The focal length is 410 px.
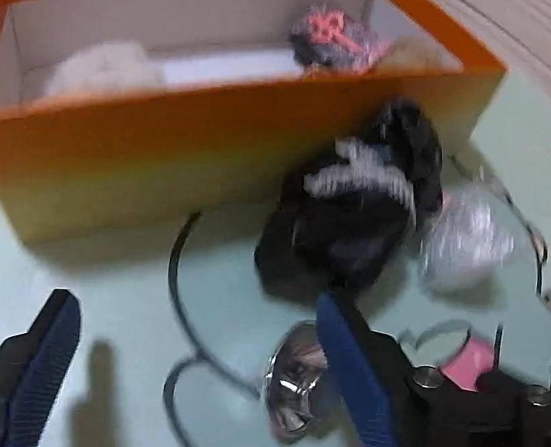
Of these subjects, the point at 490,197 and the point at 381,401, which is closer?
the point at 381,401

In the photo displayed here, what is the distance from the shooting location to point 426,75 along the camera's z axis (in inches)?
6.07

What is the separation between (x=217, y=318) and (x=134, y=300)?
0.030 meters

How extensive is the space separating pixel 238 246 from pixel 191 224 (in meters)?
0.021

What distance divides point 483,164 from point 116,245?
0.209 meters

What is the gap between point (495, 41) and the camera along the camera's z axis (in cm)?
84.6

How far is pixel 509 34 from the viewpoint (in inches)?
31.61

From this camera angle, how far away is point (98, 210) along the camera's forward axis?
14.5cm

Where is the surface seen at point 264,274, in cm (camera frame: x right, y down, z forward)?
(-0.4, 1.9, 15.2)

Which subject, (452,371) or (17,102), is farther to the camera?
(17,102)

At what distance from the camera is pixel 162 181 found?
144 millimetres

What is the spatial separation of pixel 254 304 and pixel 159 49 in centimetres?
16.9

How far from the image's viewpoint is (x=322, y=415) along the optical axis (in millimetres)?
121

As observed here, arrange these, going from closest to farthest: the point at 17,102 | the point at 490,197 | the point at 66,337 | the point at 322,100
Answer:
the point at 66,337 → the point at 322,100 → the point at 17,102 → the point at 490,197

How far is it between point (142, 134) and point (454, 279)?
0.130 m

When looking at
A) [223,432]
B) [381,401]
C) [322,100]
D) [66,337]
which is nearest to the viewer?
[381,401]

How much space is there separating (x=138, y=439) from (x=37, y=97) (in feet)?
0.583

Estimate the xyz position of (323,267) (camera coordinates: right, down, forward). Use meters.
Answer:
(0.017, 0.015, 0.140)

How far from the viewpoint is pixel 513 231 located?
19.9cm

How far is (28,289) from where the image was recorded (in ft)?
0.433

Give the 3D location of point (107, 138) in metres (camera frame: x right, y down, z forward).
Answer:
(-0.051, -0.026, 0.118)

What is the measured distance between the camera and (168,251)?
15.5 cm

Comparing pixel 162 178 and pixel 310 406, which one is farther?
pixel 162 178
